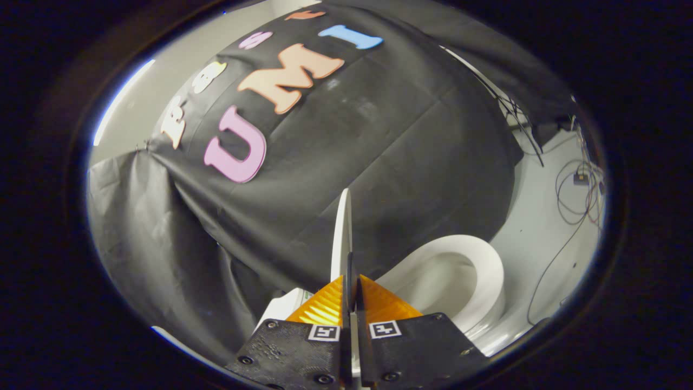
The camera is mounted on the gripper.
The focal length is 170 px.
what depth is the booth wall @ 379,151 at roughly 0.551 metres
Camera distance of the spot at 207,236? roughly 0.528 metres
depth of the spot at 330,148 roughly 0.556 metres
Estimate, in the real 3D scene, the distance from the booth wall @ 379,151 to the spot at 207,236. roughly 0.793 metres
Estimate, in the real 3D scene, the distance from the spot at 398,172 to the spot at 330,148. roughly 0.245 metres
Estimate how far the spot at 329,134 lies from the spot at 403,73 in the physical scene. roughly 0.409 metres
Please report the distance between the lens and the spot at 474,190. roughly 0.561 metres
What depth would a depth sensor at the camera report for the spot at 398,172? roughly 0.562 metres
